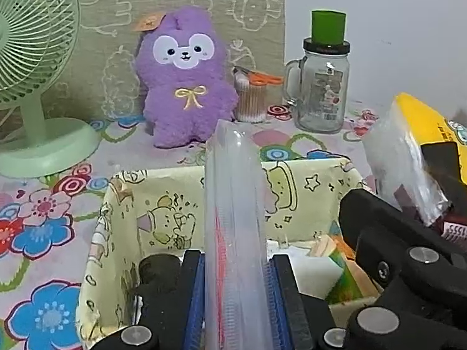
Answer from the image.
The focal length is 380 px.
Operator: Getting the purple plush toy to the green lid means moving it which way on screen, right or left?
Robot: right
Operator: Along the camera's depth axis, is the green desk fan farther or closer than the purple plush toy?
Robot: closer
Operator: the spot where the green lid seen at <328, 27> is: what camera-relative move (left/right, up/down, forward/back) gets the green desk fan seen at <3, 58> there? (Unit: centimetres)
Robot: 39.5 right, then 7.9 up, then 15.5 forward
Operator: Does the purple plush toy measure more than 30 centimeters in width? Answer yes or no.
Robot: No
